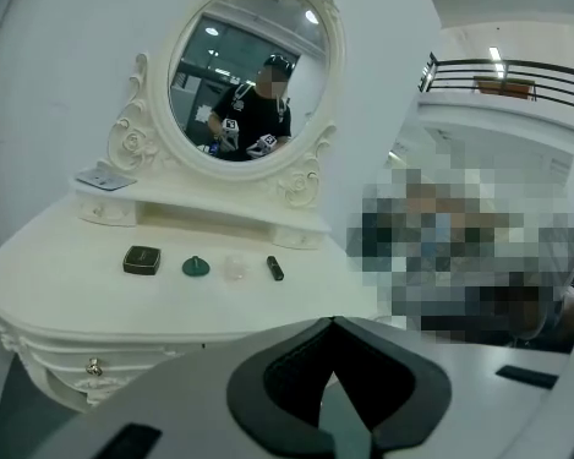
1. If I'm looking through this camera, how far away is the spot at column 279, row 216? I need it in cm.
56.4 cm.
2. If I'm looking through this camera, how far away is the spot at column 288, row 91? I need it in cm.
51.3 cm.
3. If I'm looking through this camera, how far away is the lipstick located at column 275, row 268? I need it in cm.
44.6 cm.
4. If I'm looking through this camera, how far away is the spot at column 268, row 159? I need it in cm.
55.9 cm.
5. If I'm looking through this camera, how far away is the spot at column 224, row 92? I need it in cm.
47.6 cm.
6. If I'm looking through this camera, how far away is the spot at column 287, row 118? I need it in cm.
54.9 cm.
